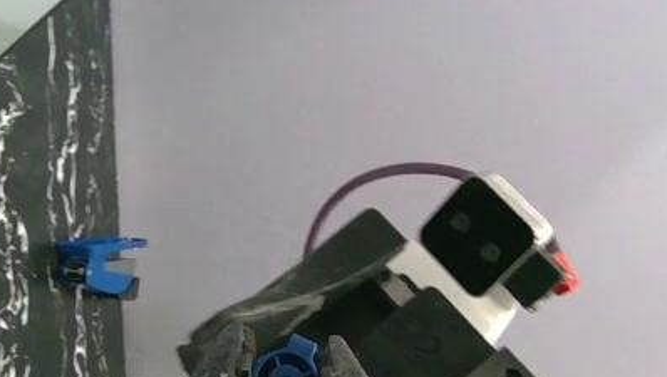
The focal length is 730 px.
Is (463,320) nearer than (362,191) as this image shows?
Yes

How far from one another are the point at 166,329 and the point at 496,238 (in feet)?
1.79

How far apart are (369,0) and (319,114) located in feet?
0.41

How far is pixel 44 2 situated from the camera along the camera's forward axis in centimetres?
31.3

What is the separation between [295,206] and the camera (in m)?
0.77

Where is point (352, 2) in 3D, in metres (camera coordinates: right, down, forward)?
(0.019, -0.188, 0.765)

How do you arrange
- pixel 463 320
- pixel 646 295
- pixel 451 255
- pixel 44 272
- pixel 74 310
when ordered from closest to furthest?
1. pixel 463 320
2. pixel 451 255
3. pixel 44 272
4. pixel 74 310
5. pixel 646 295

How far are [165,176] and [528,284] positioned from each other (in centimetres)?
53.5

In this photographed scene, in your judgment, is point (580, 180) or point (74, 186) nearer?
point (74, 186)

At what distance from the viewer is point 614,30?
75.5cm

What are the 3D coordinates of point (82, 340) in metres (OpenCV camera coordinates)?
(-0.230, 0.140, 0.645)

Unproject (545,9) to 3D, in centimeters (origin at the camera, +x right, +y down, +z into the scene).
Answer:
(21.2, -17.8, 75.9)

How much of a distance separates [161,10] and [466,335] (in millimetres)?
595

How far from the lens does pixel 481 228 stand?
313mm

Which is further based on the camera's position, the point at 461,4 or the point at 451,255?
the point at 461,4

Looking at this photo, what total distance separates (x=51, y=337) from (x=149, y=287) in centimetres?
20.4

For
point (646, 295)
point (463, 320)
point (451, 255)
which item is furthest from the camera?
point (646, 295)

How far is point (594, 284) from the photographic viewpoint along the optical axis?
2.473 ft

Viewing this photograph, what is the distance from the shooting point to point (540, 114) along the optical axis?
0.76 m

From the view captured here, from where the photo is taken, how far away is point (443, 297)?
288 millimetres

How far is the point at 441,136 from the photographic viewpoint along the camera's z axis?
30.12 inches

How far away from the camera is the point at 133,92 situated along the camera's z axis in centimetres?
77.0

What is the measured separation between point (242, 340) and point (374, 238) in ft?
0.53
